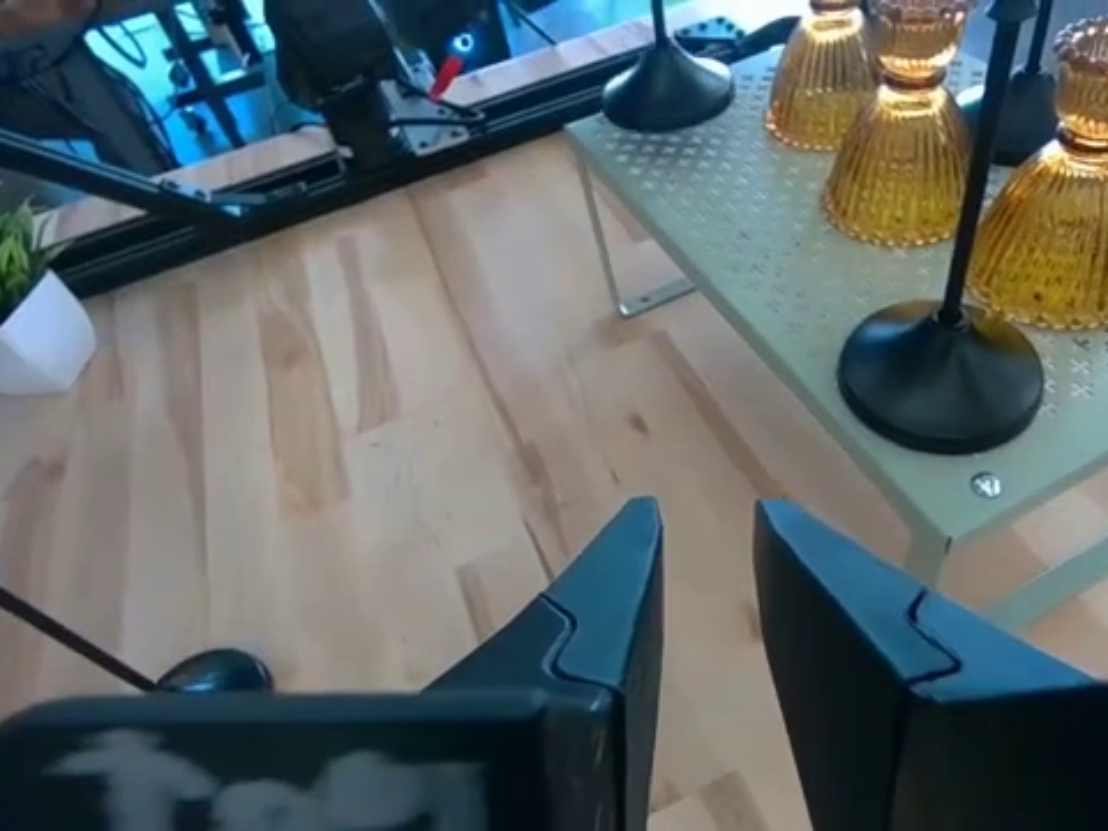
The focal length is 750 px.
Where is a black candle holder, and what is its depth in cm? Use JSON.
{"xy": [668, 93], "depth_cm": 40.2}
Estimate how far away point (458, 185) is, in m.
0.665
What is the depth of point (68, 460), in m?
0.500
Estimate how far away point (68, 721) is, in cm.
3.3
